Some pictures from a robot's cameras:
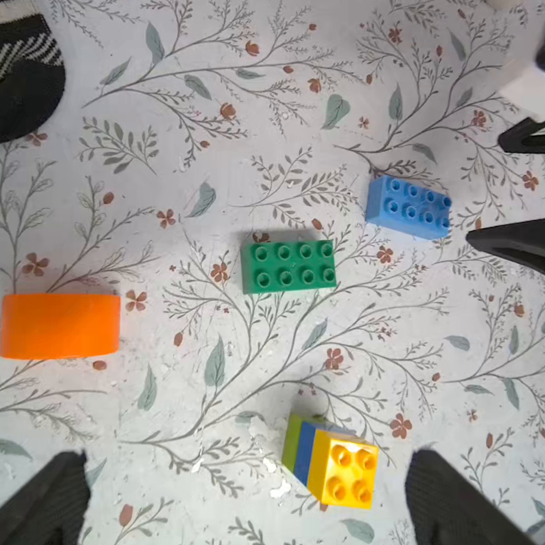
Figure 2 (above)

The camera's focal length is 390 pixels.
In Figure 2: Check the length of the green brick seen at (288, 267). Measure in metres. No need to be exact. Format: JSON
{"result_m": 0.06}
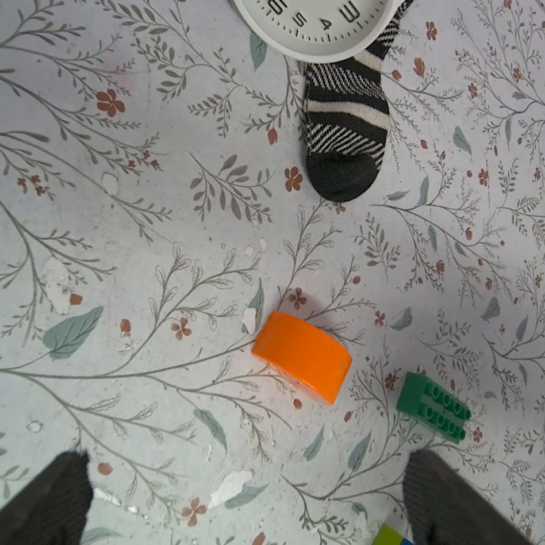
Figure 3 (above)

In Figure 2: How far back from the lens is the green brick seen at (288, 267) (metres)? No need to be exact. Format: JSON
{"result_m": 0.26}
